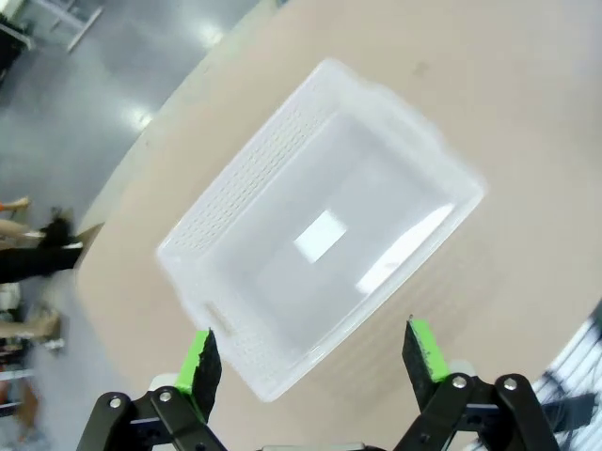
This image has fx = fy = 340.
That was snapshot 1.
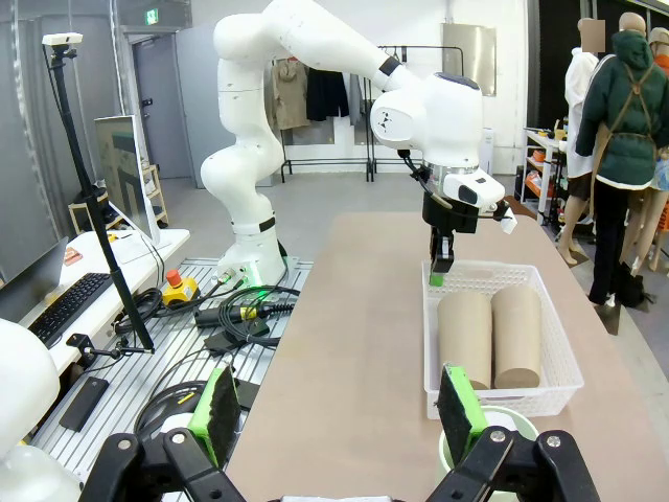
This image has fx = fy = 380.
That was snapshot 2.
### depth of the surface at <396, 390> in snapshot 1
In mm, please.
342 mm

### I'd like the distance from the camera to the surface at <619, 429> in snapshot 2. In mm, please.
388 mm

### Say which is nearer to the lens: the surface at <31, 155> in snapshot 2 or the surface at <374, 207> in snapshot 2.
the surface at <31, 155> in snapshot 2

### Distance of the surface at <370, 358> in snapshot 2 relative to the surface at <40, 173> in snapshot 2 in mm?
2981 mm

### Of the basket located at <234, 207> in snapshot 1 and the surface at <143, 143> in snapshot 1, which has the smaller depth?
the basket located at <234, 207> in snapshot 1

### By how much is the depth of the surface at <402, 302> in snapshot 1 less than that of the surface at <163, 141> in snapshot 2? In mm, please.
4251 mm

